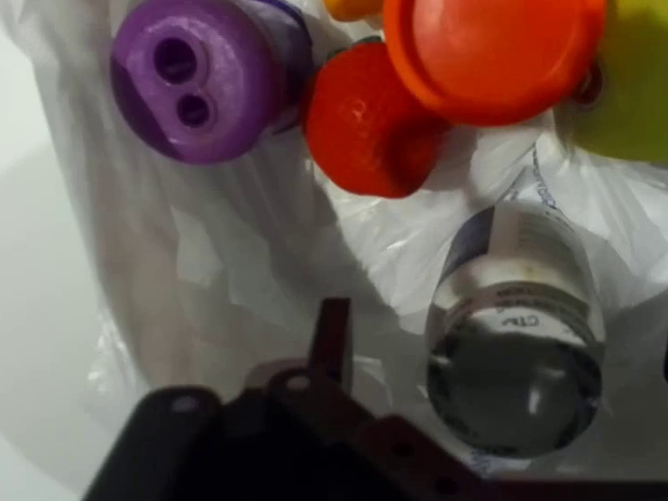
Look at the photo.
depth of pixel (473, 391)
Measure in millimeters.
151 mm.
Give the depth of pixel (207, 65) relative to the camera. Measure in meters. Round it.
0.17 m.
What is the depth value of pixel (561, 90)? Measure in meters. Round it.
0.15 m.
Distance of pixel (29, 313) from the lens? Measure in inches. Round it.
11 in.
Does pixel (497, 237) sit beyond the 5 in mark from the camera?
Yes.
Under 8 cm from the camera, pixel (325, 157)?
No.
